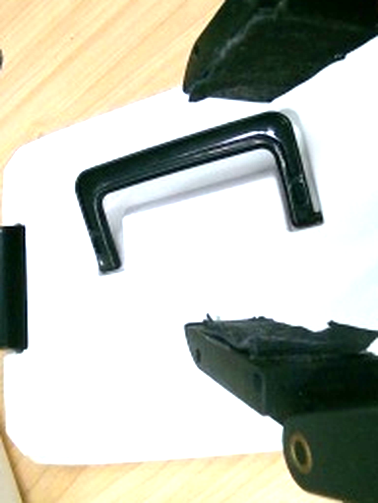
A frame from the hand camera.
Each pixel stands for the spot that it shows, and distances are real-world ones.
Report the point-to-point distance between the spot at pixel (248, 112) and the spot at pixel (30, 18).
21.5 centimeters
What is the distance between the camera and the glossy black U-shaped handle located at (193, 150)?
18.5 centimeters
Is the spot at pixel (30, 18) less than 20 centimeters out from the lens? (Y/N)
N
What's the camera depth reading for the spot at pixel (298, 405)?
7.1 centimeters
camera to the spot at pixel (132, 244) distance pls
21.0 centimeters
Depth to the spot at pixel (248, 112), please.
20.6 centimeters
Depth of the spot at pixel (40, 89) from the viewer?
29.5 centimeters
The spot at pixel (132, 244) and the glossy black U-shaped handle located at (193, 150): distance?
5.6 centimeters
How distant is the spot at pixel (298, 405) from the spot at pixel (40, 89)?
29.1 centimeters
